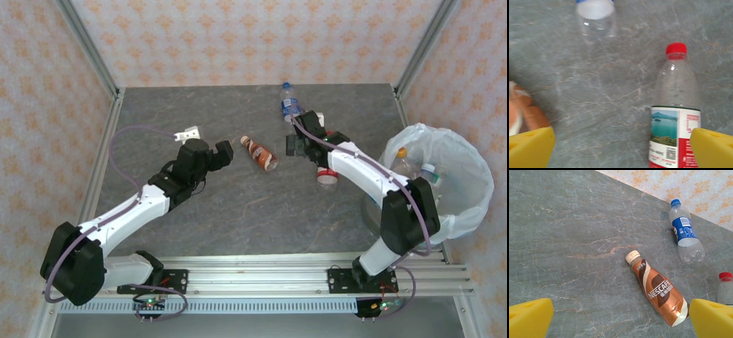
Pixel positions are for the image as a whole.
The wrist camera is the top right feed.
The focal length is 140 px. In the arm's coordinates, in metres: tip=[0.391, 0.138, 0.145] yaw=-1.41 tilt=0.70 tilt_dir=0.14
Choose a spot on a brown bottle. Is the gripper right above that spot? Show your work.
Brown bottle: at (519, 108)
Where the gripper would land: (621, 124)
Offset right in the picture ≈ -0.127 m
Offset up in the picture ≈ 0.022 m
Picture right, in the arm's axes = (cos(yaw), sin(yaw)) = (cos(-1.41), sin(-1.41)) = (0.160, -0.987)
Picture up, in the arm's axes = (-sin(yaw), cos(yaw)) = (0.987, 0.160)
Move = offset right * picture right + offset up * picture up = -0.127 * (0.160, -0.987) + 0.022 * (0.987, 0.160) = (0.001, 0.129) m
Goal = tip + move = (0.391, 0.138) + (0.001, 0.129) = (0.392, 0.267) m
Distance to move = sqrt(0.001^2 + 0.129^2) = 0.129 m
Lined up (within 0.02 m)? 0.129 >= 0.02, so no
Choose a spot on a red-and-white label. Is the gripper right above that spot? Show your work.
Red-and-white label: at (683, 137)
Where the gripper would land: (621, 124)
Offset right in the picture ≈ 0.073 m
Offset up in the picture ≈ -0.012 m
Picture right, in the arm's axes = (cos(yaw), sin(yaw)) = (cos(-1.41), sin(-1.41)) = (0.160, -0.987)
Picture up, in the arm's axes = (-sin(yaw), cos(yaw)) = (0.987, 0.160)
Move = offset right * picture right + offset up * picture up = 0.073 * (0.160, -0.987) + (-0.012) * (0.987, 0.160) = (0.000, -0.074) m
Goal = tip + move = (0.391, 0.138) + (0.000, -0.074) = (0.391, 0.064) m
Distance to move = sqrt(0.000^2 + (-0.074)^2) = 0.074 m
Lined up (within 0.02 m)? 0.074 >= 0.02, so no
